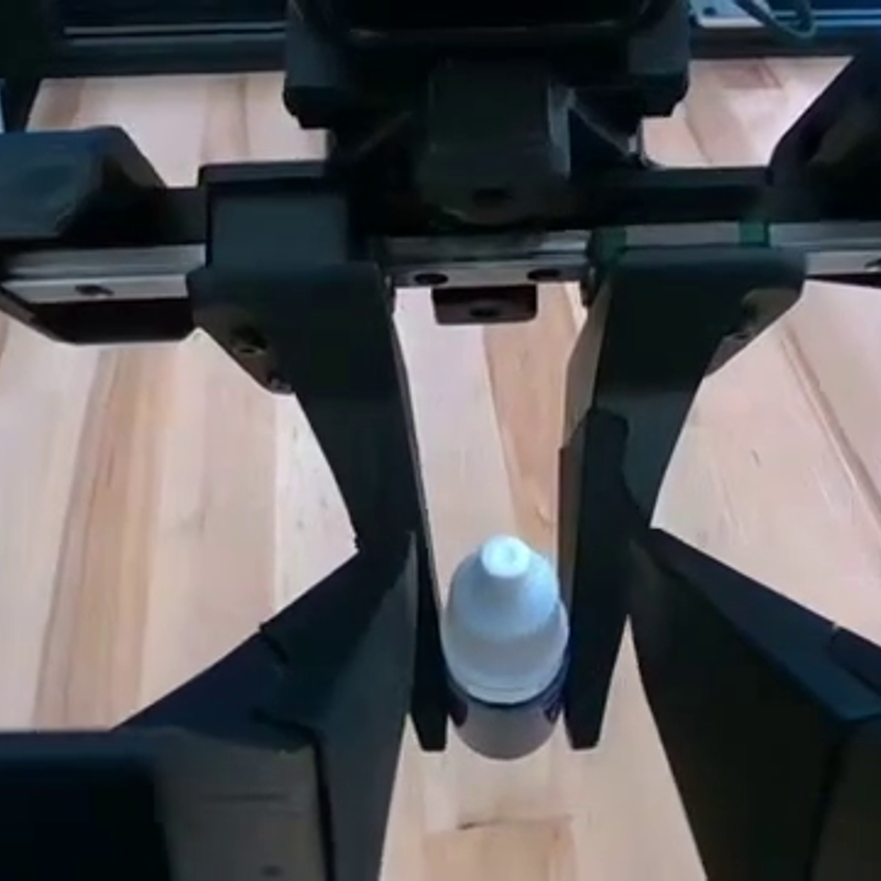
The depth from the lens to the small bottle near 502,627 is 10.4 centimeters.
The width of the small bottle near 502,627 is 1.7 centimeters.
